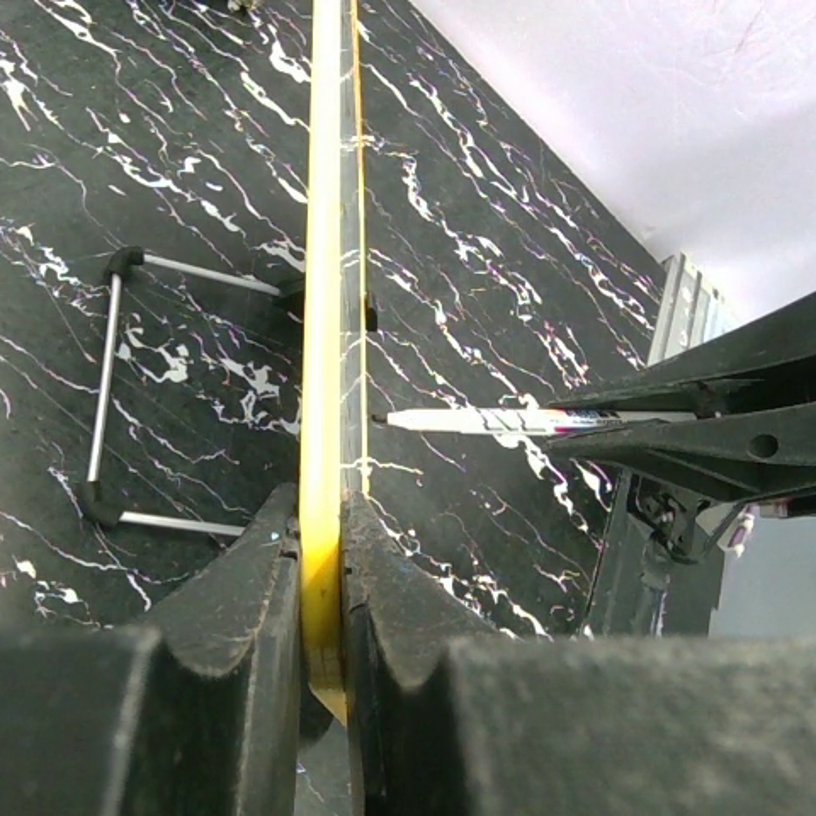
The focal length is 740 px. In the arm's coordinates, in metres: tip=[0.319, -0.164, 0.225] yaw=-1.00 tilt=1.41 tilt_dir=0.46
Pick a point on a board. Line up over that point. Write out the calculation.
Board: at (332, 383)
Where the gripper would land: (44, 661)
Gap right in the picture ≈ -0.014 m (measured parallel to the ground, though from here the point appears right of the landing spot)
Gap up in the picture ≈ 0.010 m
Picture right, in the arm's axes = (cos(yaw), sin(yaw)) = (cos(-1.00), sin(-1.00)) = (0.540, -0.841)
Picture up, in the arm's axes = (-sin(yaw), cos(yaw)) = (0.841, 0.540)
Move = gap right × picture right + gap up × picture up = -0.014 × (0.540, -0.841) + 0.010 × (0.841, 0.540) = (0.001, 0.017) m
Target = tip + move = (0.319, -0.164) + (0.001, 0.017) = (0.320, -0.147) m
Distance to move = √(0.001² + 0.017²) = 0.017 m
Already lined up (within 0.02 m)? 0.017 < 0.02, so yes
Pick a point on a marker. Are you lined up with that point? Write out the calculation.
Marker: at (432, 420)
Where the gripper would land: (44, 661)
Gap right in the picture ≈ 0.097 m
Gap up in the picture ≈ 0.078 m
Picture right, in the arm's axes = (cos(yaw), sin(yaw)) = (cos(-1.00), sin(-1.00)) = (0.540, -0.841)
Picture up, in the arm's axes = (-sin(yaw), cos(yaw)) = (0.841, 0.540)
Move = gap right × picture right + gap up × picture up = 0.097 × (0.540, -0.841) + 0.078 × (0.841, 0.540) = (0.118, -0.039) m
Target = tip + move = (0.319, -0.164) + (0.118, -0.039) = (0.437, -0.203) m
Distance to move = √(0.118² + (-0.039)²) = 0.124 m
Lined up (within 0.02 m)? 0.124 ≥ 0.02, so no
